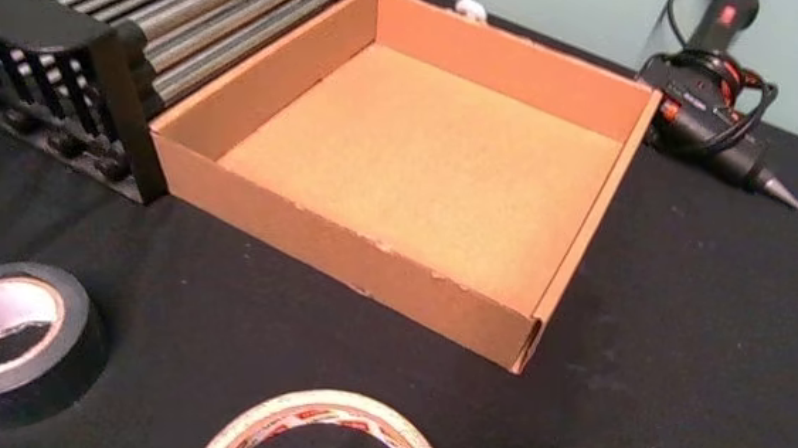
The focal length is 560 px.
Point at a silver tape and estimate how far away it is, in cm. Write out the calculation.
Position in the image: (74, 355)
Opposite edges: (41, 264), (41, 418)
Size in pixels = 418 − 264 = 154 px
Actual size ≈ 6.0 cm
Depth = focal length × actual size ÷ size in pixels = 560 × 6.0 ÷ 154 = 21.8 cm
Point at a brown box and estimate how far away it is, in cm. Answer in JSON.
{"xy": [329, 241], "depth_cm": 24.1}
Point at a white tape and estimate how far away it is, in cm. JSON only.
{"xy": [309, 410], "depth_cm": 21.5}
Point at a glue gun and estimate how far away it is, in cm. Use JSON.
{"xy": [713, 84], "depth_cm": 33.2}
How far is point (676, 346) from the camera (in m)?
0.259
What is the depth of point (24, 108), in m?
0.279
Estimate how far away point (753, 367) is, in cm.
25.7
